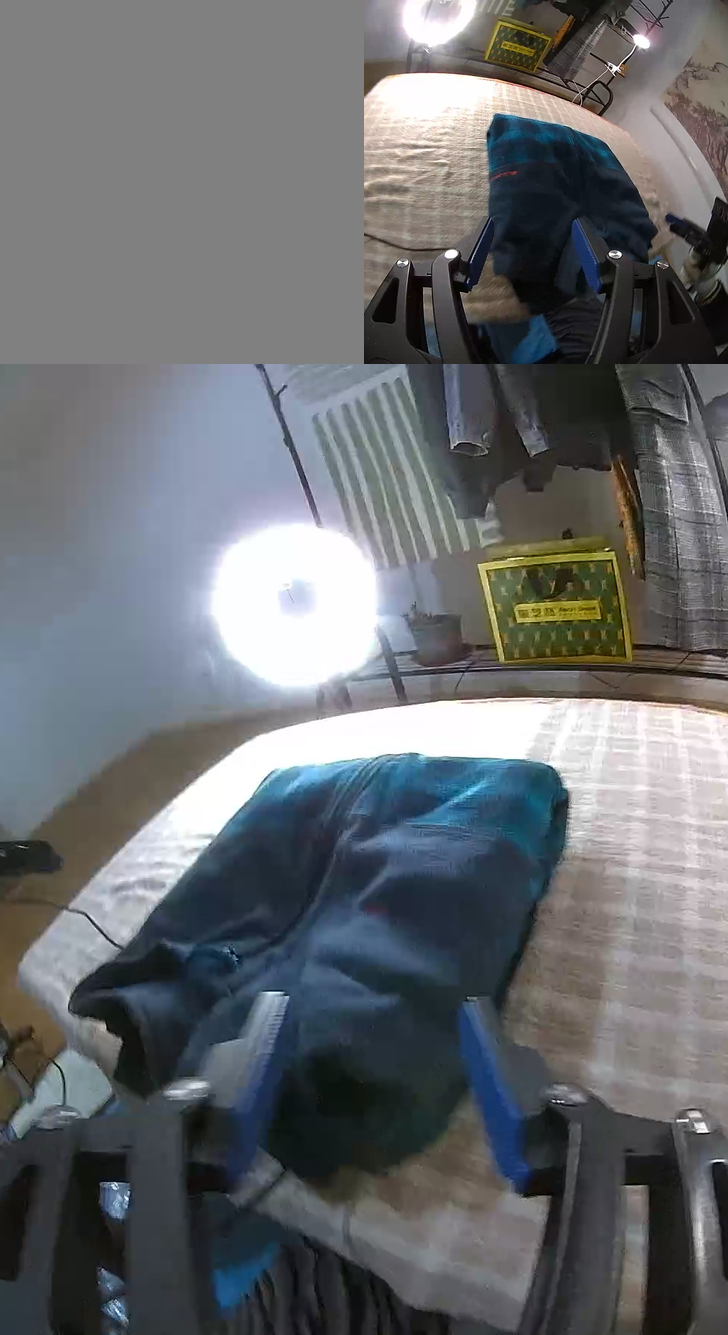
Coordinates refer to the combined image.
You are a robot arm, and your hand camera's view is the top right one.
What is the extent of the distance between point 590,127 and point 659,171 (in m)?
0.90

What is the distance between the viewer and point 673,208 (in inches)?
38.09

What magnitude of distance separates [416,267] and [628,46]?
1717mm

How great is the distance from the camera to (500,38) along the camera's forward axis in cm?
69.0

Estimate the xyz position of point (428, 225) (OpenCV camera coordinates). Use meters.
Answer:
(-0.135, 0.051, 0.163)

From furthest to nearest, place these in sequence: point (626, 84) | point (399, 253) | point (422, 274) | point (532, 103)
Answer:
point (626, 84) → point (532, 103) → point (399, 253) → point (422, 274)

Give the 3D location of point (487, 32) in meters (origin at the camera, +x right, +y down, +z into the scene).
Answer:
(-0.332, -0.916, 0.710)

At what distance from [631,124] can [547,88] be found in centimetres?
82.6

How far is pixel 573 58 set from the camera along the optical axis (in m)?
0.77

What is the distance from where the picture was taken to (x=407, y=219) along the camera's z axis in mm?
151

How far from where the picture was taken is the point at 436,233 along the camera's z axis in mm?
163

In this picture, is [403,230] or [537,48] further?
[537,48]

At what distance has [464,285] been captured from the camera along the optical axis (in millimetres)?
61

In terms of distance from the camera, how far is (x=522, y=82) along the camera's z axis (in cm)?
123.3

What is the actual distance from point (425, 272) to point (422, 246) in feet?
0.40

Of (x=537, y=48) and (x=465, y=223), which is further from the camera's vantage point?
(x=537, y=48)

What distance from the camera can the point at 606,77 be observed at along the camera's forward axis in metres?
1.34

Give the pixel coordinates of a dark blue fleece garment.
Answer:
(554, 179)
